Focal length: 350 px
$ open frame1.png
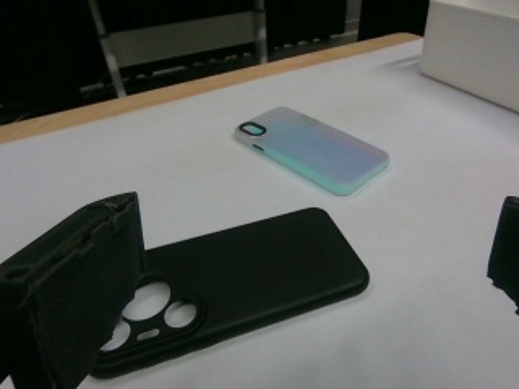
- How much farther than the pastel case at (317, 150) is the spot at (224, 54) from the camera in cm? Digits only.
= 189.4
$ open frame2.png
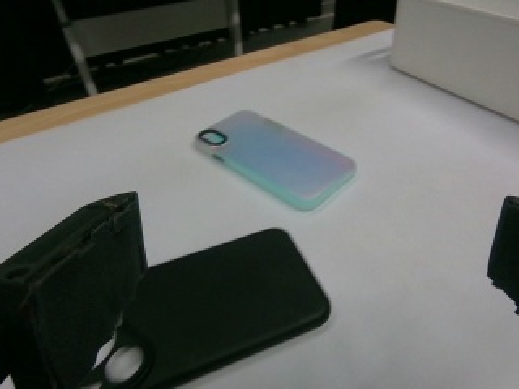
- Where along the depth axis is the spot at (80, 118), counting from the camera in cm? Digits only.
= 42.5
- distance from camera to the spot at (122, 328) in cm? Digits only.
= 19.7
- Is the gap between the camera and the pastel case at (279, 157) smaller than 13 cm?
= No
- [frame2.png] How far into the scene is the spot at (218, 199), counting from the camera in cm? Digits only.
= 28.6
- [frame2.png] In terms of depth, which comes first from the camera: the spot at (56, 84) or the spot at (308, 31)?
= spot at (56, 84)
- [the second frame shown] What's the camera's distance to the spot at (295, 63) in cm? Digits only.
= 48.7
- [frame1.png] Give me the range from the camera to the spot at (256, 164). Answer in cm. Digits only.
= 32.6
